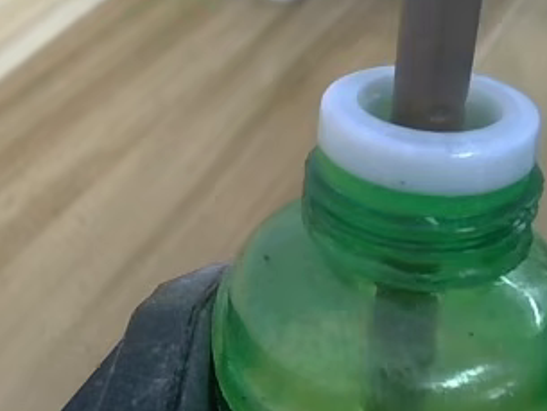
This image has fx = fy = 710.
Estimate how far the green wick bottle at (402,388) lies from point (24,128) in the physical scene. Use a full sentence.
Going straight from point (24,128) to the green wick bottle at (402,388) covers 9.1 in.

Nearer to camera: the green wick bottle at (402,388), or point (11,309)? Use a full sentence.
Comparing the green wick bottle at (402,388) with point (11,309), the nearer to the camera is the green wick bottle at (402,388).

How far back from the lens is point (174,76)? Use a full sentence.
From where the picture was taken, point (174,76) is about 11.5 in away.

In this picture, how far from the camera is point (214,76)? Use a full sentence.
The range from the camera to point (214,76) is 11.6 in.

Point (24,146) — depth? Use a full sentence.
The depth of point (24,146) is 10.4 in.

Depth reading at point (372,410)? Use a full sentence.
The distance between the camera and point (372,410) comes out to 2.6 in.

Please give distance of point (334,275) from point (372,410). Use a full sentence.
The vector from point (334,275) to point (372,410) has a length of 0.5 in.

